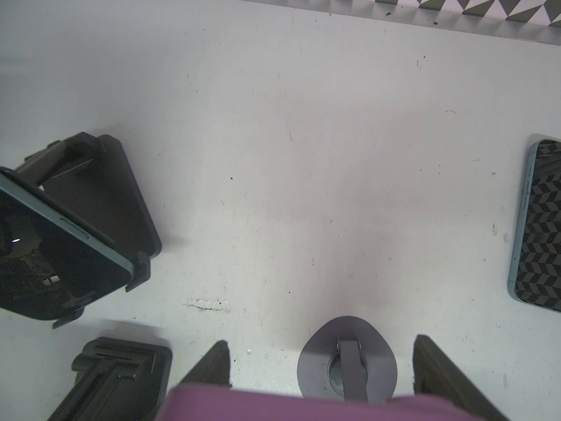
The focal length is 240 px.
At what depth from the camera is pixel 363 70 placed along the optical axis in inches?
9.39

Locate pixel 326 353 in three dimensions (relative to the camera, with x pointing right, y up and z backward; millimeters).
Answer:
(41, -118, -197)

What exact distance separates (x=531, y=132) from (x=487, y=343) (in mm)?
201

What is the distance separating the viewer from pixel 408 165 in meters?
0.218

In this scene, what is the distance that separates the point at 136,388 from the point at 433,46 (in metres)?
0.405

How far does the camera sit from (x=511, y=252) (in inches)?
7.64

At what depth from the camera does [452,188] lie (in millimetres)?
210

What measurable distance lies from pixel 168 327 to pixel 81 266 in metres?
0.084

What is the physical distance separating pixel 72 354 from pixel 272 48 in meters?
0.321

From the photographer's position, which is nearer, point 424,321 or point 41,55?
point 424,321

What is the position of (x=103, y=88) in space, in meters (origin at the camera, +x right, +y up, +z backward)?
(-0.168, 0.110, -0.259)

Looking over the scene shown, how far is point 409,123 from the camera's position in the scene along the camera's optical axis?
0.225m

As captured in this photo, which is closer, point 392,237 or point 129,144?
point 392,237

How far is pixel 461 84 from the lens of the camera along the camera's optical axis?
22.6 centimetres

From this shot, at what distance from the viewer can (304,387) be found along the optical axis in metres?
0.196

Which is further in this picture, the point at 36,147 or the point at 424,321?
the point at 36,147

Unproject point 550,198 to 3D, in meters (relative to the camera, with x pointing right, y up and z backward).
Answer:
(0.253, 0.012, -0.190)

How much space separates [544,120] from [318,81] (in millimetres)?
233

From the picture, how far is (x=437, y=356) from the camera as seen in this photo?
72 millimetres

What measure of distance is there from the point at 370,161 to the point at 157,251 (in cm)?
21.0

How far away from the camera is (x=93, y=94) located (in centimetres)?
25.9
